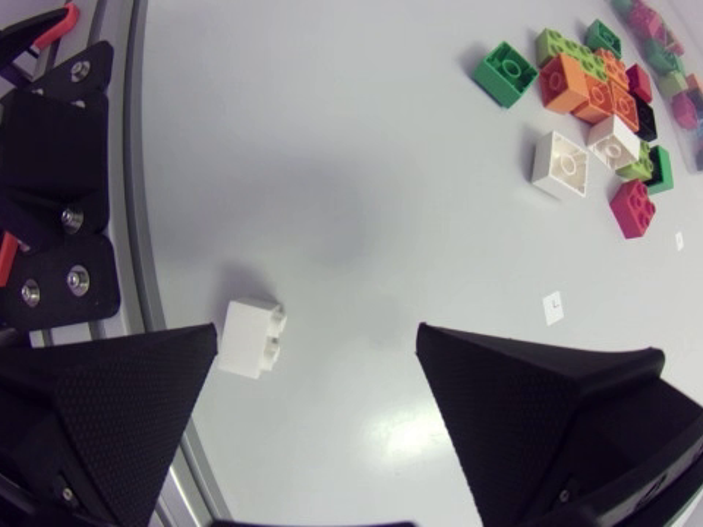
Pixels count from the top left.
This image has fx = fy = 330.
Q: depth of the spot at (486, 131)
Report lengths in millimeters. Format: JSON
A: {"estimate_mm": 181}
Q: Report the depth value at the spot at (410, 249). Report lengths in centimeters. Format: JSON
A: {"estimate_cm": 17}
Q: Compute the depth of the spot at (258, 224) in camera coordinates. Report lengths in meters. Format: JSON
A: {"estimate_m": 0.17}
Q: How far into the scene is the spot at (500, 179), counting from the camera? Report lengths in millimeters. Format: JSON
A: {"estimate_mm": 181}
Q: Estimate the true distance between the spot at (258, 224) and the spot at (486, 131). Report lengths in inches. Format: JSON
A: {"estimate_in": 6}
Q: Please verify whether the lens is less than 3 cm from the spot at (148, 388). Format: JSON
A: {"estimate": false}
